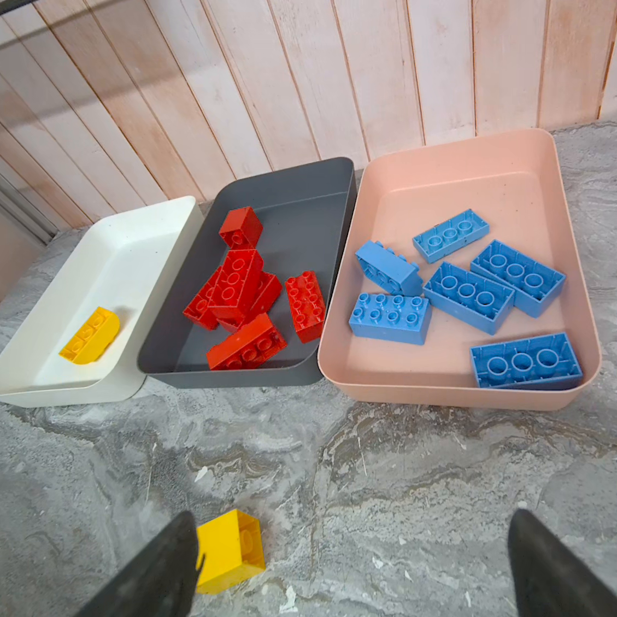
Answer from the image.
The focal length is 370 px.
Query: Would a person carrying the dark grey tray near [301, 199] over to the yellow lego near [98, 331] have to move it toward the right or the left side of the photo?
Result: left
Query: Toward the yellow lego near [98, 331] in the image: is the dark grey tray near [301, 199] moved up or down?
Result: down
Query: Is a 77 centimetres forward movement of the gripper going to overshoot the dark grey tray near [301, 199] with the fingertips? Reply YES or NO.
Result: YES
